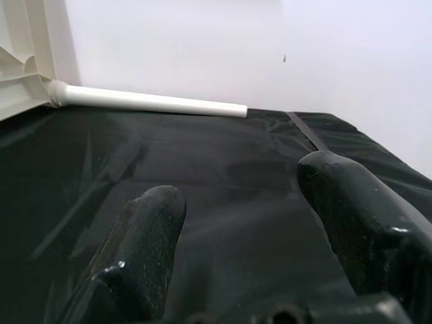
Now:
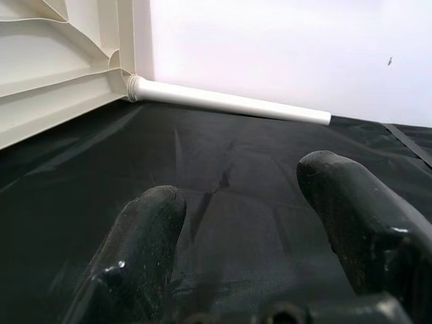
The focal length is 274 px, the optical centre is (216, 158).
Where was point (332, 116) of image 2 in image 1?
[248, 109]
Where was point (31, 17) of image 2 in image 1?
out of view
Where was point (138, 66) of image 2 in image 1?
[58, 71]
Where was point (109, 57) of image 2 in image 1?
[23, 62]
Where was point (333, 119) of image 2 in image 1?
[248, 112]
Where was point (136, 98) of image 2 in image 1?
[60, 104]
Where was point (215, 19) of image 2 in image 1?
[132, 25]
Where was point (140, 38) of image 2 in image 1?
[59, 43]
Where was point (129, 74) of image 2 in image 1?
[49, 80]
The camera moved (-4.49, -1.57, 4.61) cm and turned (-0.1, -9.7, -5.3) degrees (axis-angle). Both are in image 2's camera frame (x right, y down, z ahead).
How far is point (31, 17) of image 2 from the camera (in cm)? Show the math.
Same point in image 1: out of view, so can't triangulate
Depth ≈ 29.5 cm
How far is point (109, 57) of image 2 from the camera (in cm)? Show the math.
Same point in image 1: (23, 62)
Lens distortion: small
With the camera's turn undone = (23, 62) rotated by (0.1, 9.7, 5.3) degrees = (94, 57)
Shift in x = 94 - 109 = -15 px
Pixels from centre = 94 - 216 = -122 px
Depth = (focal length × move right - pixels from centre × move ahead) / shift = (274 × (-4.49) - (-122) × 4.61) / (-15) = (-1230.26 - (-562.42)) / (-15) = -667.84 / (-15) = 44.5 cm
